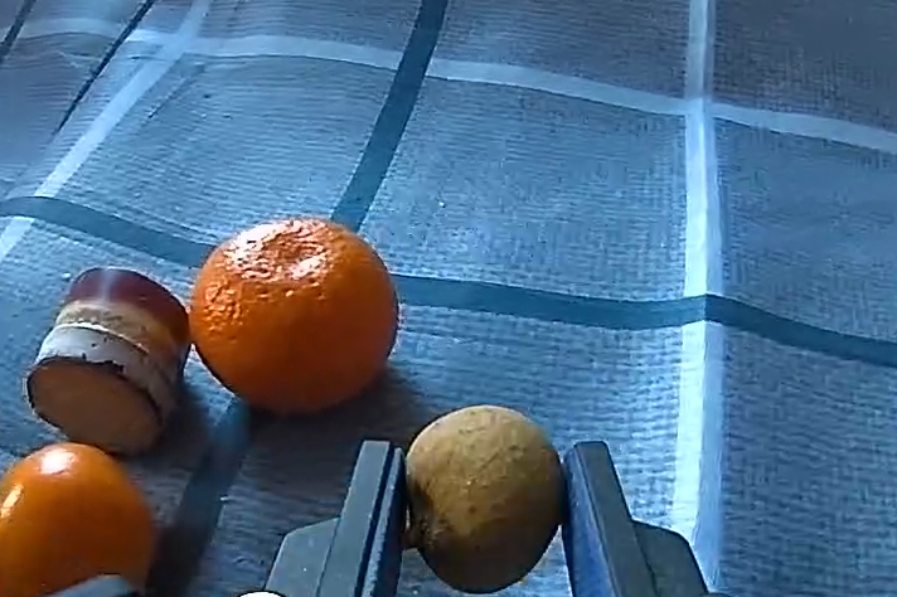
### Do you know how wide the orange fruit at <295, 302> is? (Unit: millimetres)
45 mm

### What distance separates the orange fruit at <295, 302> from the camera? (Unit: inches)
6 in

